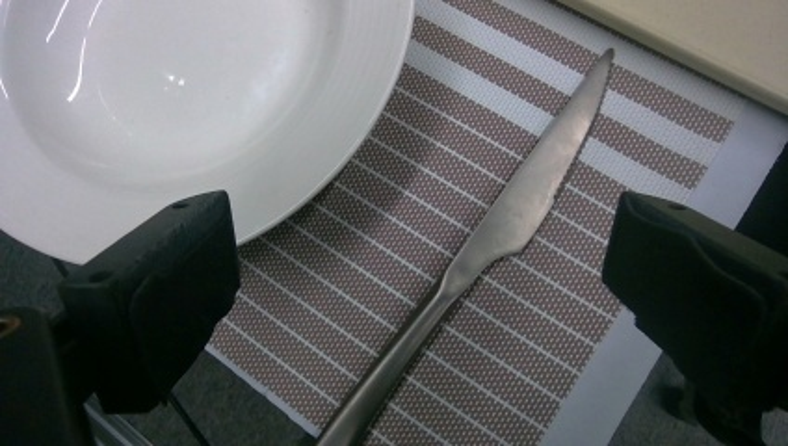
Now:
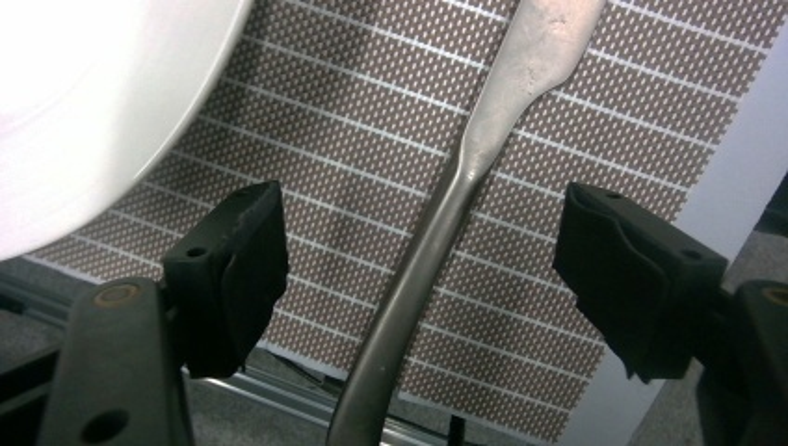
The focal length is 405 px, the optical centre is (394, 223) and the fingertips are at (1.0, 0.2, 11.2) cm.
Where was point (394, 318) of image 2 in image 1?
[369, 392]
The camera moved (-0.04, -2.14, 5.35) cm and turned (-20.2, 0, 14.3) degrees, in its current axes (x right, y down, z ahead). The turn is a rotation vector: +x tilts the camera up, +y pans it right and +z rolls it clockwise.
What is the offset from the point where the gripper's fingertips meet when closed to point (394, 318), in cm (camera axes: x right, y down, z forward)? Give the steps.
Match in image 1: (369, 392)
Lens distortion: small
With the camera's turn undone = (369, 392) rotated by (20.2, 0, -14.3) degrees = (393, 242)
Shift in y = 242 - 318 = -76 px
Pixels from centre = 242 - 223 = 19 px
Depth = (focal length · move down - pixels from centre · move ahead) / shift = (405 · (-2.14) - 19 · 5.35) / (-76) = (-866.7 - 101.65) / (-76) = -968.35 / (-76) = 12.7 cm
Right of the camera = (x - centre x) · depth / focal length = (394 - 394) · 12.7 / 405 = 0.0 cm
Down from the camera = (y - centre y) · depth / focal length = (318 - 223) · 12.7 / 405 = 3.0 cm
Offset = (right, down, depth) - fingertips = (0.0, 3.0, 12.7) - (1.0, 0.2, 11.2) = (-1.0, 2.8, 1.5) cm
If I closed now, would that point be between the fingertips? no
